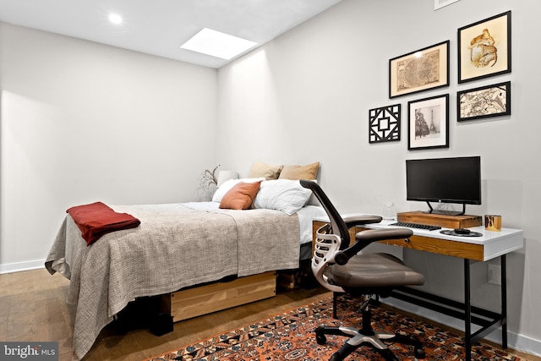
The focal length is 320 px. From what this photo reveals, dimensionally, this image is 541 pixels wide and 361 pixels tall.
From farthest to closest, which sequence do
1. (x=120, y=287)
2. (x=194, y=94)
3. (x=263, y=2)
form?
(x=194, y=94)
(x=263, y=2)
(x=120, y=287)

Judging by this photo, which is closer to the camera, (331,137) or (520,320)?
(520,320)

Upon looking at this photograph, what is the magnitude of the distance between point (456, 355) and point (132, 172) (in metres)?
4.17

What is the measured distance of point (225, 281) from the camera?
8.49 feet

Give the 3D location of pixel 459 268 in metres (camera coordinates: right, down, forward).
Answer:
(1.36, 0.63, 2.32)

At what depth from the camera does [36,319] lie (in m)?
2.45

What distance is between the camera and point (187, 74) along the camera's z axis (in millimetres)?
5000

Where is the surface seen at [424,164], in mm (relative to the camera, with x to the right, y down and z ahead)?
(1129, -117, 2361)

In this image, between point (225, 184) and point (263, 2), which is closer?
point (263, 2)

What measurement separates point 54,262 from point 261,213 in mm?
1931

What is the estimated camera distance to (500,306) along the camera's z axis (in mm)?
2143

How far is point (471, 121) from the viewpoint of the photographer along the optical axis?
89.1 inches

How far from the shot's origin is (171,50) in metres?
4.48

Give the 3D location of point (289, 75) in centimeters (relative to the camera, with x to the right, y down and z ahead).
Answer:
(23, -125, 386)

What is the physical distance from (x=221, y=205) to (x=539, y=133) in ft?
8.44

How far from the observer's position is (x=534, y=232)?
6.51 feet

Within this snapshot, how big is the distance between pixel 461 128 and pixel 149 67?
4108mm

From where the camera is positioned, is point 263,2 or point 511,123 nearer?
point 511,123

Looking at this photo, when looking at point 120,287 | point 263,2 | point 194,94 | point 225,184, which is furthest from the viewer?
point 194,94

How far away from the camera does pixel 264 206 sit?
10.4ft

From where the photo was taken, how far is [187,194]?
503cm

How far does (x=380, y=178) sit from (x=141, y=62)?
3.72 metres

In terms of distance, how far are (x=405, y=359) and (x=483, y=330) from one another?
48 centimetres
